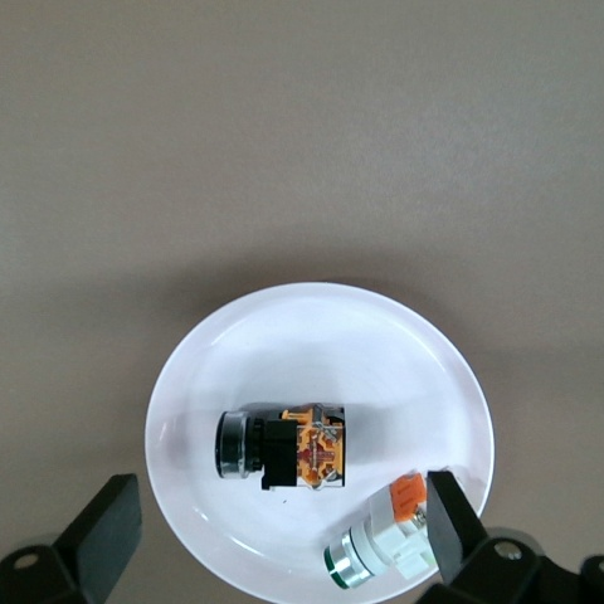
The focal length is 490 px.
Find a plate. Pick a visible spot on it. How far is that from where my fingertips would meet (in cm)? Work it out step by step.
Where the fingertips would meet: pixel (282, 481), depth ~ 16.4 cm
Plate: pixel (300, 342), depth ~ 26.2 cm
Ahead = object depth - fingertip depth = 26.2 - 16.4 = 9.8 cm
Right of the fingertips ~ 0.3 cm
Down from the fingertips ~ -3.9 cm
Total distance = sqrt(ahead**2 + right**2 + down**2) = sqrt(9.8**2 + 0.3**2 + (-3.9)**2) = 10.6 cm
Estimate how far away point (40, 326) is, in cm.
27.5
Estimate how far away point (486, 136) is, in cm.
24.2
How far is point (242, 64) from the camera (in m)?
0.24
